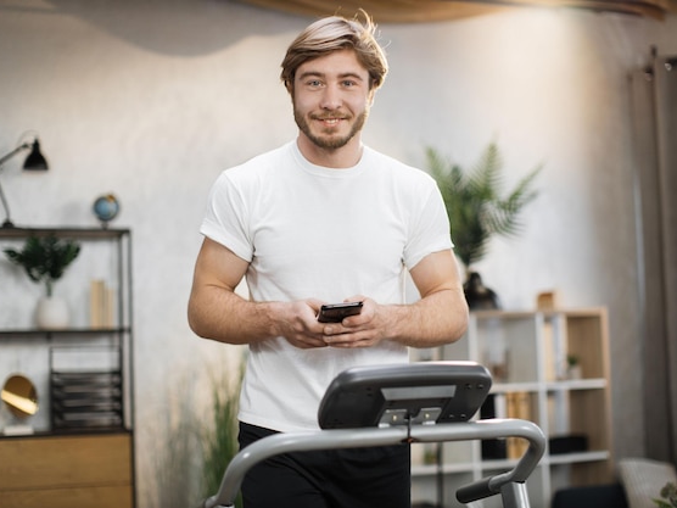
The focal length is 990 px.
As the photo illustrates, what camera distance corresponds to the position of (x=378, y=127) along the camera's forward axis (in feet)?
18.1

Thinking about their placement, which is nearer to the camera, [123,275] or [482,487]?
[482,487]

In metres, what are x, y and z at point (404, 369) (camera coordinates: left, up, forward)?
(-0.11, -0.18, 1.57)

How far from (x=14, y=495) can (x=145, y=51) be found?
2.30 meters

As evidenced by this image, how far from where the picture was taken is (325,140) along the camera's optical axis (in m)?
1.99

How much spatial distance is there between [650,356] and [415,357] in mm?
1395

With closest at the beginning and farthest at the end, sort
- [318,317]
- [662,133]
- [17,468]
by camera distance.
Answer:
1. [318,317]
2. [17,468]
3. [662,133]

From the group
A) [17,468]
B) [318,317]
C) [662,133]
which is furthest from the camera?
[662,133]

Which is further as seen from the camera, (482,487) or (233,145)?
(233,145)

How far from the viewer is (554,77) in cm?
594

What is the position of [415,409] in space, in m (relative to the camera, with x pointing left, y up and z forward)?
(-0.13, -0.26, 1.65)

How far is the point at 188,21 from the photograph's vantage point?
17.2ft

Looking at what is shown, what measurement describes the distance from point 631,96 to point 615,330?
1.44 m

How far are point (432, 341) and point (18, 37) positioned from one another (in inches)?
146

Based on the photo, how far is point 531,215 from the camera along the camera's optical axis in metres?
5.78

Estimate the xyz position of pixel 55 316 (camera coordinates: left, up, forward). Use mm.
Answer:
(1347, -296, 4700)

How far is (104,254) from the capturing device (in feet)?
16.4

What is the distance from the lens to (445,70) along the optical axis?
569 cm

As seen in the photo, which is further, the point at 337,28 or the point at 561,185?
the point at 561,185

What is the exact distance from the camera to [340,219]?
2010 mm

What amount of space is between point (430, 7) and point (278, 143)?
1106 mm

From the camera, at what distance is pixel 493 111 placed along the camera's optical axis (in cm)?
576

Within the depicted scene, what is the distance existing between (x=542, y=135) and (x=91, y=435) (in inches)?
122
